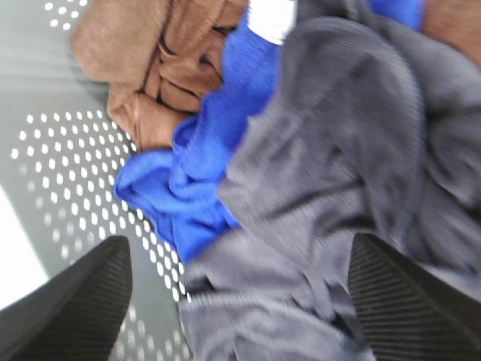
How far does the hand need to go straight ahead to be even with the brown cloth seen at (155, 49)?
The brown cloth seen at (155, 49) is 16.5 cm ahead.
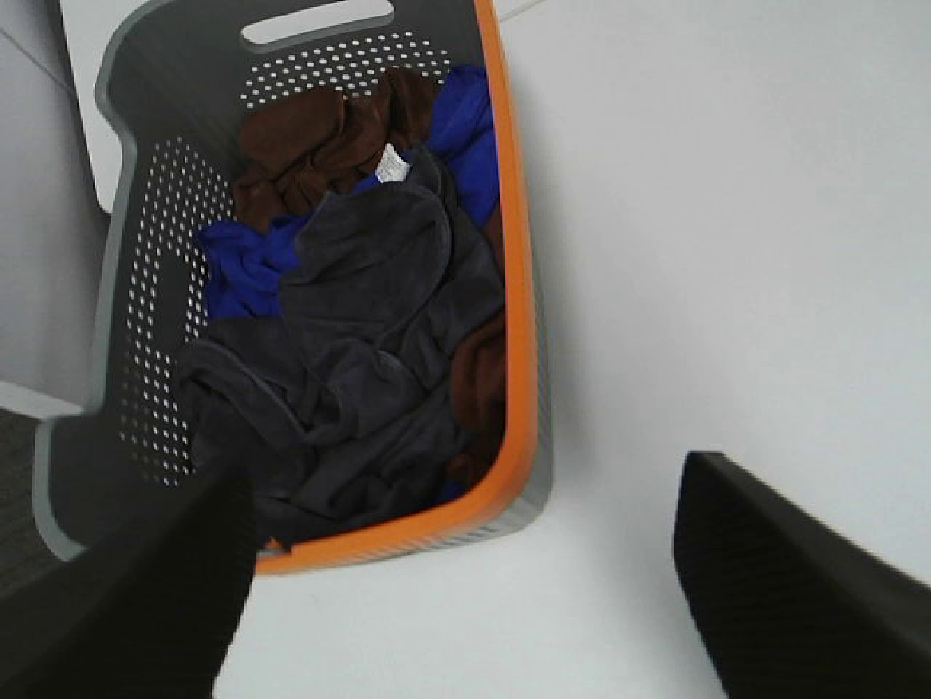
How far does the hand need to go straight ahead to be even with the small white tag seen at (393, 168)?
The small white tag seen at (393, 168) is 42.1 cm ahead.
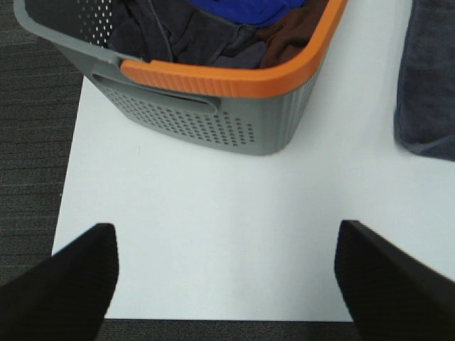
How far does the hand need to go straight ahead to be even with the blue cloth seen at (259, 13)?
The blue cloth seen at (259, 13) is 38.3 cm ahead.
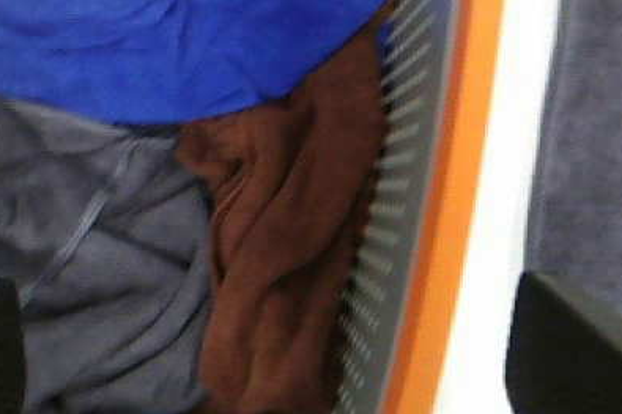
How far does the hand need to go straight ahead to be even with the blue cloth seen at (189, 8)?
The blue cloth seen at (189, 8) is 26.3 cm ahead.
